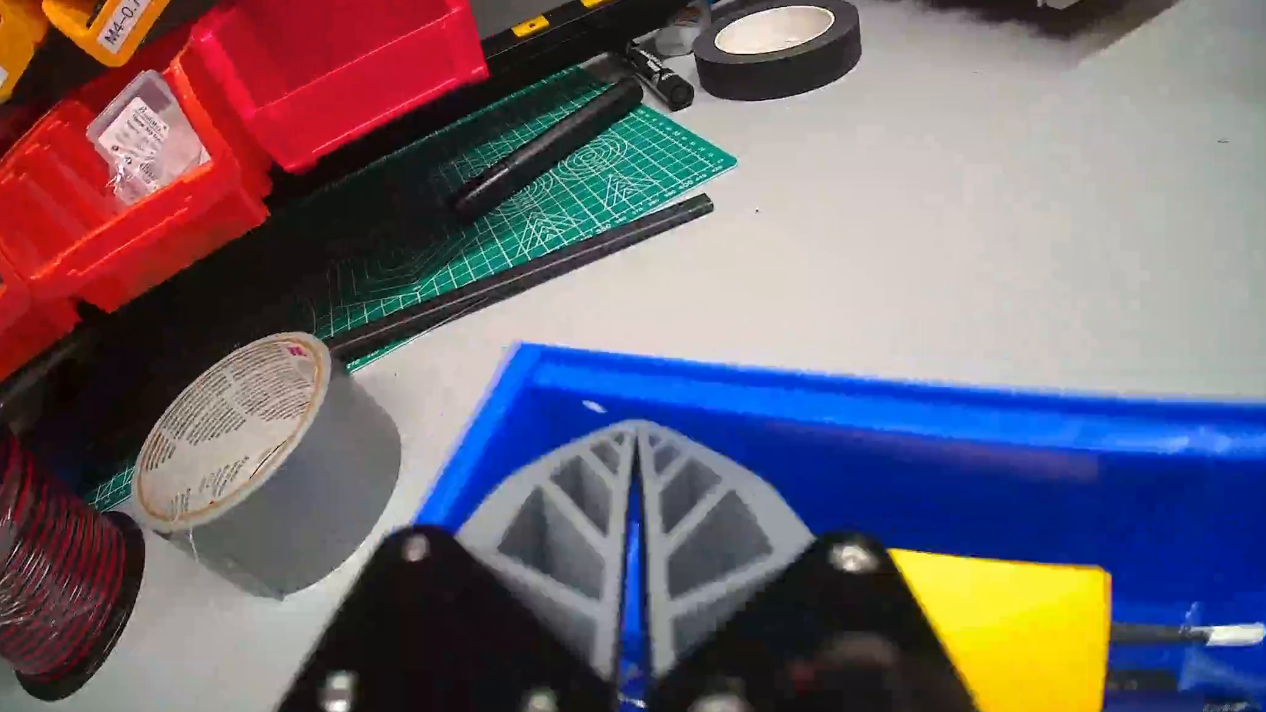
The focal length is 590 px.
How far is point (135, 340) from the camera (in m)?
0.348
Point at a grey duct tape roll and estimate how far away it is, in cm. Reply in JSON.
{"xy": [278, 492], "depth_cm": 17.4}
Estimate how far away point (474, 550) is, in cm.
7.9
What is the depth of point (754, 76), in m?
0.358
